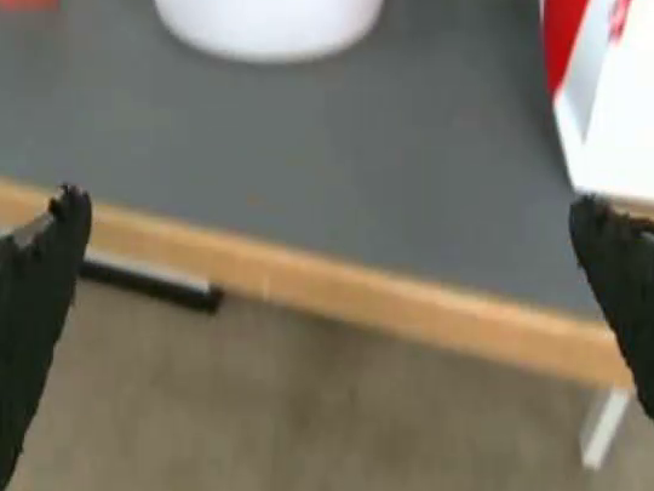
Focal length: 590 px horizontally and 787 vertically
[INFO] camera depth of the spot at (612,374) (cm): 29.9
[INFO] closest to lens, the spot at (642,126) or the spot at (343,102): spot at (642,126)
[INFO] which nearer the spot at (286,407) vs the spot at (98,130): spot at (98,130)
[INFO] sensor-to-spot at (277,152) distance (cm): 37.1
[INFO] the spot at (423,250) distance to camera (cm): 32.2
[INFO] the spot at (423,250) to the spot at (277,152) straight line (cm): 10.7
